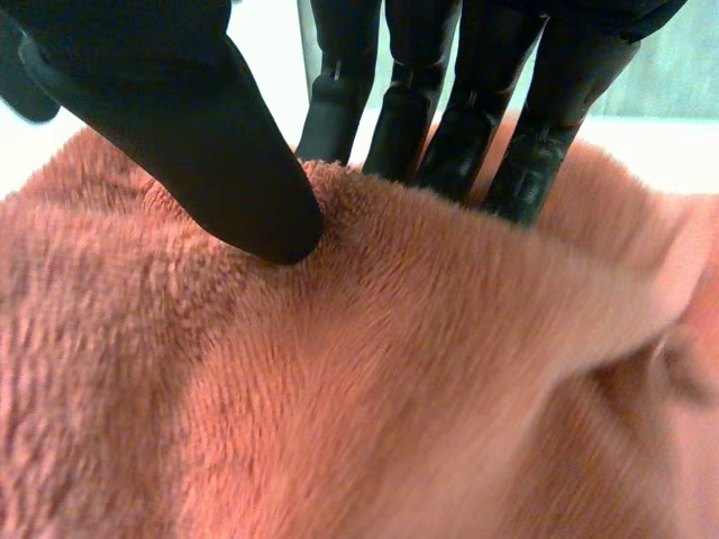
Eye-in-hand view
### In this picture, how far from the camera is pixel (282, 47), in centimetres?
about 86 cm

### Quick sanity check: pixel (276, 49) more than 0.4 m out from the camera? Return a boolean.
true

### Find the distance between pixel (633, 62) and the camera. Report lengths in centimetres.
about 58 cm

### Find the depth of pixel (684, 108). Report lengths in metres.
about 0.56 m

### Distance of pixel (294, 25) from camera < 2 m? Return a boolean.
true

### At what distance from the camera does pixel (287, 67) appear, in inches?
about 35 in

